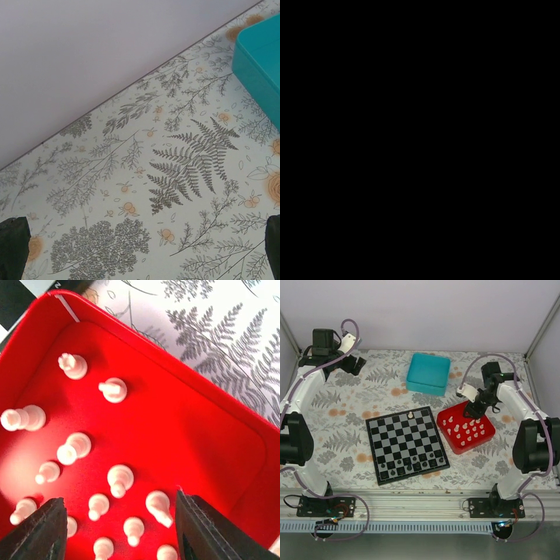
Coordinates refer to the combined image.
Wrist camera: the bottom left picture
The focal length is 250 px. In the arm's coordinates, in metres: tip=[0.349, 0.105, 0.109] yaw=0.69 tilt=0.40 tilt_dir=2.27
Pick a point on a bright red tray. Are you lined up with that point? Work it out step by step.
Bright red tray: at (199, 402)
Going straight down, the gripper lands at: (128, 460)
Offset right in the image ~ 0.053 m
Offset up in the image ~ 0.043 m
Image right, in the arm's axes = (cos(yaw), sin(yaw)) = (cos(0.69), sin(0.69)) = (0.771, 0.637)
Image up, in the arm's axes = (-sin(yaw), cos(yaw)) = (-0.637, 0.771)
Move = offset right * image right + offset up * image up = 0.053 * (0.771, 0.637) + 0.043 * (-0.637, 0.771) = (0.013, 0.067) m
New position = tip + move = (0.349, 0.105) + (0.013, 0.067) = (0.362, 0.172) m
Distance to move = sqrt(0.013**2 + 0.067**2) = 0.068 m
Lined up (within 0.02 m)? 0.068 >= 0.02, so no
